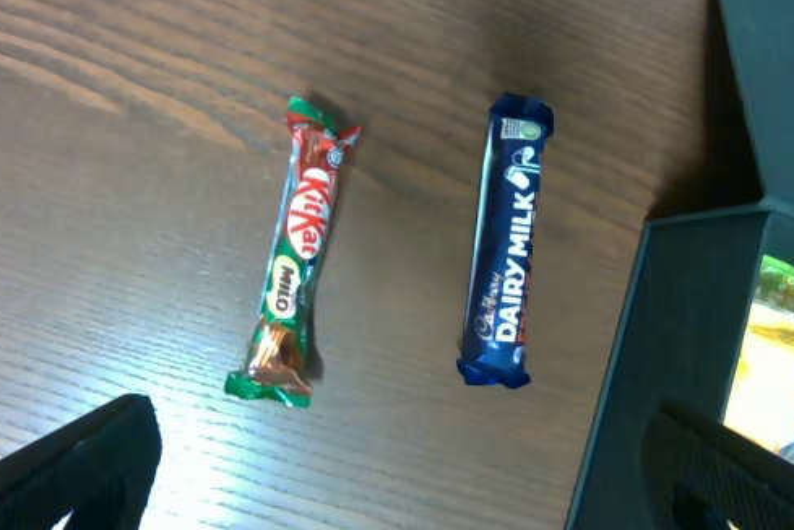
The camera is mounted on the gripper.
The straight-line distance between the gripper tips and the KitKat bar seen at [293, 254] is 5.8 inches.
Seen from the wrist camera, the Dairy Milk bar seen at [510, 246] is offset from the fingertips by 2.2 inches to the right.
The approach depth from the fingertips to the Dairy Milk bar seen at [510, 246] is about 6.1 inches.
